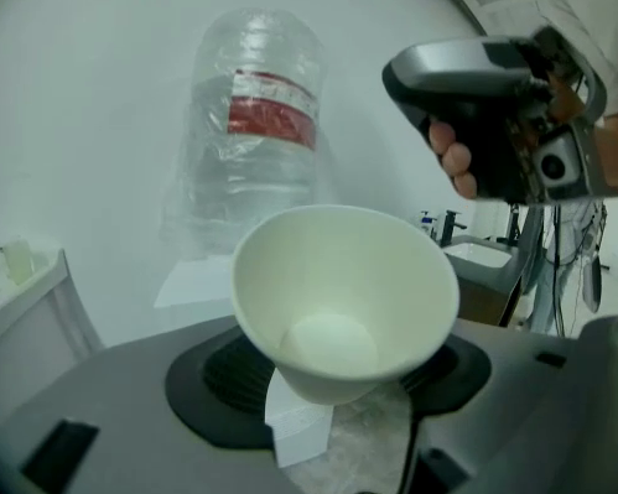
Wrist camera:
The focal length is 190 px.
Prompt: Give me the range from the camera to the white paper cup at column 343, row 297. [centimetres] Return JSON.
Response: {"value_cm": 10.5}

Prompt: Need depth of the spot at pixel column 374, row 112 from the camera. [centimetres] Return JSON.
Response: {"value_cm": 52.1}

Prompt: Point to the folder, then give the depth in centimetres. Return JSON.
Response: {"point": null, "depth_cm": null}

